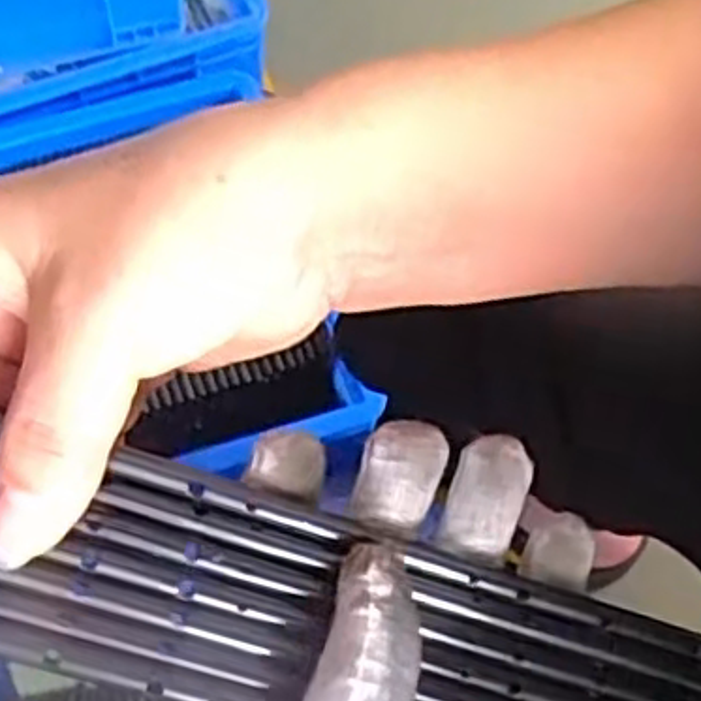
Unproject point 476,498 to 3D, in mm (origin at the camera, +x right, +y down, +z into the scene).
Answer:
(33, 38, 284)

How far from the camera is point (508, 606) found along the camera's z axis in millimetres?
280

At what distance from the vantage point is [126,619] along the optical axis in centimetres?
25.4

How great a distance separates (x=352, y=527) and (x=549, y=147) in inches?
4.11

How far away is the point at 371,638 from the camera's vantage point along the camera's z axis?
24.6cm

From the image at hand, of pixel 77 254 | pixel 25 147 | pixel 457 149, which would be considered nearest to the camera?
pixel 77 254

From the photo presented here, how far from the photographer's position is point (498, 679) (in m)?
0.278

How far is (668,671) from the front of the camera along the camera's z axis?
0.287 m

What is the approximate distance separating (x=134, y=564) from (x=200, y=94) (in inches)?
26.46

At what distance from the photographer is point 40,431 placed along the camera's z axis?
23.6 centimetres

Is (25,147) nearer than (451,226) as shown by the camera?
No

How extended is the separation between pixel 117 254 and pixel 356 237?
6.0 cm

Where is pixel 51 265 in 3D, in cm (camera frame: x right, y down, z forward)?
(-6.4, -1.8, 23.8)

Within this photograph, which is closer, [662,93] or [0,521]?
[0,521]

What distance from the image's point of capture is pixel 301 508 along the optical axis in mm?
270

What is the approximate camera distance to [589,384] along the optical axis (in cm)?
44.8

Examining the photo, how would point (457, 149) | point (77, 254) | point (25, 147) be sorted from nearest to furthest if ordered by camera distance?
point (77, 254) < point (457, 149) < point (25, 147)

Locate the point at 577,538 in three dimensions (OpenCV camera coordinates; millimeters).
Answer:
(60, 50, 292)

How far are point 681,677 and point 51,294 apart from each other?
0.188 m

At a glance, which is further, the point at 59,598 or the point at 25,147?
the point at 25,147

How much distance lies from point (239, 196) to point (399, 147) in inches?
1.59

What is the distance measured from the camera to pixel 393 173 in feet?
0.853

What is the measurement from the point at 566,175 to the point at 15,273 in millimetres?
134
